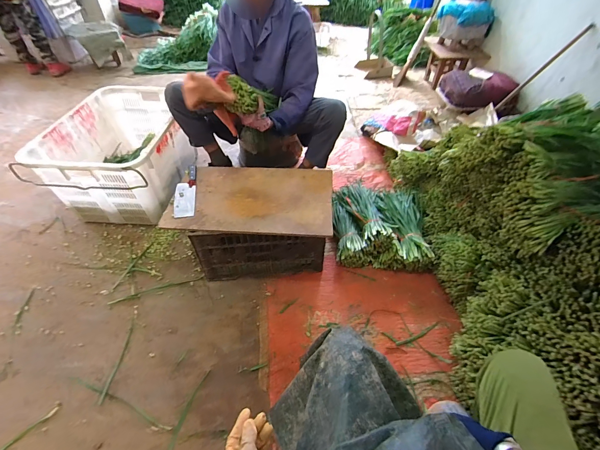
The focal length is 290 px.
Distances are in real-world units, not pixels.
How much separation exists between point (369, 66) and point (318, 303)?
2200mm

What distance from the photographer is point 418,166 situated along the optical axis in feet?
4.197

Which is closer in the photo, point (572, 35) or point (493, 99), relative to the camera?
point (572, 35)

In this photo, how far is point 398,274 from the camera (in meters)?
1.173

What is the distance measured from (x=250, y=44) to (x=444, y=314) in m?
1.307

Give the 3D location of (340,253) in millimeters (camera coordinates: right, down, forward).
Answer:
(162, 113, 1163)

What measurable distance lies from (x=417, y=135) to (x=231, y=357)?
1.535 metres

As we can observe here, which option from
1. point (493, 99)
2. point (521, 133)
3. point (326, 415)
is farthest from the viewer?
point (493, 99)

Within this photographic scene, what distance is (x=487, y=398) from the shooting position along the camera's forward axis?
57.5 centimetres

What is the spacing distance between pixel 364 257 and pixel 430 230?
29.5 cm

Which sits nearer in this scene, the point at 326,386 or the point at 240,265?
the point at 326,386

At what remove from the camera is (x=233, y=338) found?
992 millimetres

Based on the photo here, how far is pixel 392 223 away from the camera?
1.210m

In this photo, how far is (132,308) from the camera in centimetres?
106.9

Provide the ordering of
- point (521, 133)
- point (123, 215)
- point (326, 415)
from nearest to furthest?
point (326, 415), point (521, 133), point (123, 215)

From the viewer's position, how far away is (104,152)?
1.484 meters

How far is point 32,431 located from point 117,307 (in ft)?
1.257

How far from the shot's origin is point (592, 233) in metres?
0.816

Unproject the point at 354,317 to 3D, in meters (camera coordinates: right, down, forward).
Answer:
(0.197, 0.334, 1.054)

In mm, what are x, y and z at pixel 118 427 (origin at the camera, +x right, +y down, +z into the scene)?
(-515, 573, 823)

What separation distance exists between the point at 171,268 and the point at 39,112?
6.033ft

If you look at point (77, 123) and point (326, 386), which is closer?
point (326, 386)

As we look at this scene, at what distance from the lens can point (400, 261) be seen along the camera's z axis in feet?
3.760
